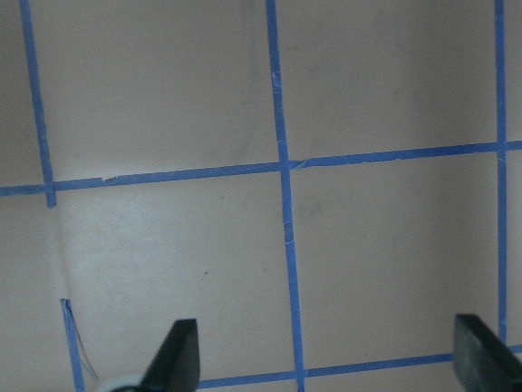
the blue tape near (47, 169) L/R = left
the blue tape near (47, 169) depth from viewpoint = 44 cm
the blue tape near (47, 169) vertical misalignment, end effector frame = up: 3 cm
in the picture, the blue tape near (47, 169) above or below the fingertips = above
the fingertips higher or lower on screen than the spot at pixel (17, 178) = lower
